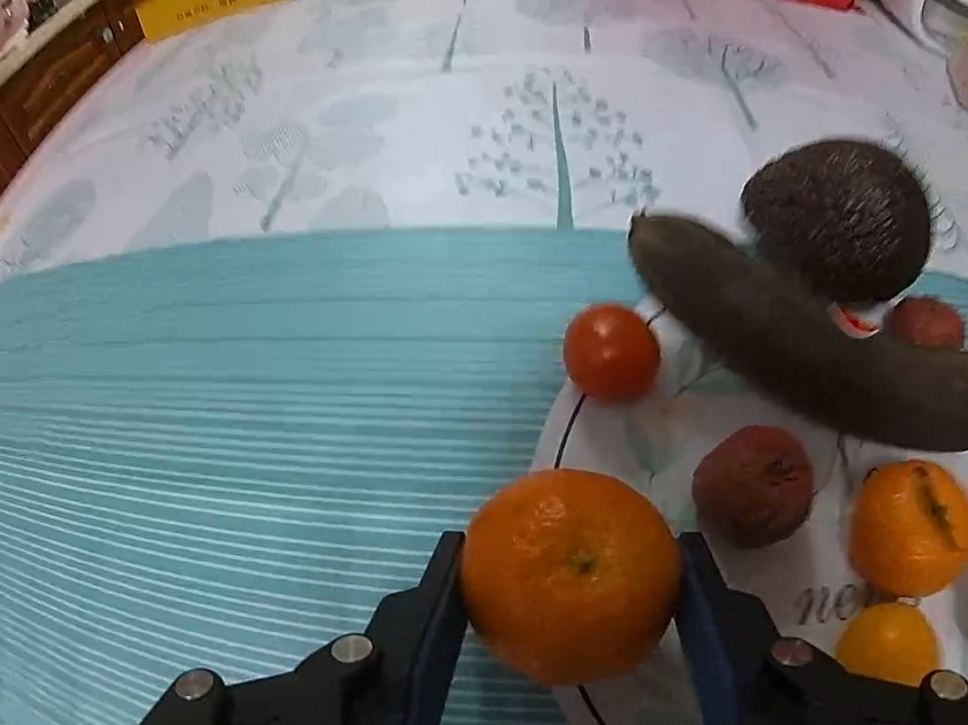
distance camera to the orange at (569,567)	9.4 centimeters
the orange at (569,567) grip opening	4.3 centimeters
the cherry tomato at (608,348) grip opening	2.7 centimeters
dist the avocado at (840,212) to the cherry tomato at (608,348)	8.9 centimeters
